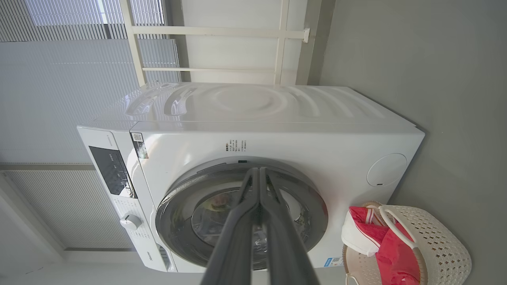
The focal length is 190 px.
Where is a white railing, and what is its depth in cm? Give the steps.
Pixel: (280, 34)
Opposite edges: (128, 43), (284, 43)
Span in the image = 284 - 128 = 156 px
True span: about 77.0 cm
Distance from the camera = focal length * true span / span in the image = 190 * 77.0 / 156 = 93.8 cm
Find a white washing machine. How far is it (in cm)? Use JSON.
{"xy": [176, 141], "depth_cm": 41.0}
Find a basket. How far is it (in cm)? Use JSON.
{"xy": [442, 256], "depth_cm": 32.6}
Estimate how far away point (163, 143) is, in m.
0.407
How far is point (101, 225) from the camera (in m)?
1.539
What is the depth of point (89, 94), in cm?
107.8
